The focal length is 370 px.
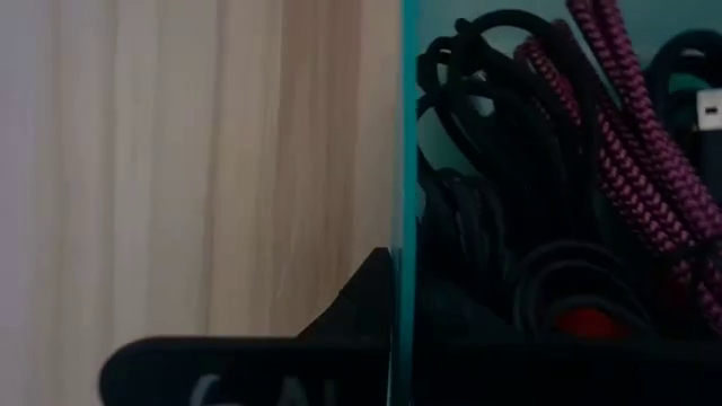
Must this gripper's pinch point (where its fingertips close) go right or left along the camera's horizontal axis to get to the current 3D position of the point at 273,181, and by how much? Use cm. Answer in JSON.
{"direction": "left", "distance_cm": 4.0}

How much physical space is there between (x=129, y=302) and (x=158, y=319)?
1.2cm

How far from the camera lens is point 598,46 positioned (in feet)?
0.36

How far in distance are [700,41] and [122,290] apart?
20.6cm

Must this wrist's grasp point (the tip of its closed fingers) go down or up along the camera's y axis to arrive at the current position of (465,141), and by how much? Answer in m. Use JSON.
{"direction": "up", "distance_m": 0.040}

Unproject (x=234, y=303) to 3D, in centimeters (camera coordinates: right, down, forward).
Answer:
(-4.4, 3.3, 12.4)

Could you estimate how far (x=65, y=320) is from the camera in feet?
0.41

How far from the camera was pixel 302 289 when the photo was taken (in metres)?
0.12

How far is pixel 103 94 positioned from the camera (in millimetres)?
125

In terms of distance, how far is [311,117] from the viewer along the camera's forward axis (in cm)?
12.2

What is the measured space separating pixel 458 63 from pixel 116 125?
0.12m

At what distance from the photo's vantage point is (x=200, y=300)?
12.5 cm

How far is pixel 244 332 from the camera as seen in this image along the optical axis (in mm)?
124

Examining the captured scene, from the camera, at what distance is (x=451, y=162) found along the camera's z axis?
0.12 m

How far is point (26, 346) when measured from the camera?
0.418ft

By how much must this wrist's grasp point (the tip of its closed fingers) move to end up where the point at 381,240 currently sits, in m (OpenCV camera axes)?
(-0.004, -0.008, 0.012)

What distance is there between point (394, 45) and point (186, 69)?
2.80 inches

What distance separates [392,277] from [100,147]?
0.11 meters

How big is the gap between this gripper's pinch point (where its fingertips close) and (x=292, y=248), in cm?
3.7

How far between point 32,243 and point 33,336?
0.108ft

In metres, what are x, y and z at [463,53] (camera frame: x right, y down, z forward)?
(0.031, -0.048, 0.113)

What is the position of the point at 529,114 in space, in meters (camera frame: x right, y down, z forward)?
(0.050, -0.028, 0.110)
